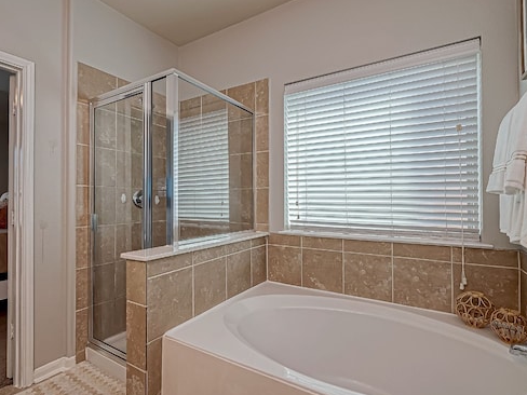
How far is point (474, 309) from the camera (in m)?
1.406
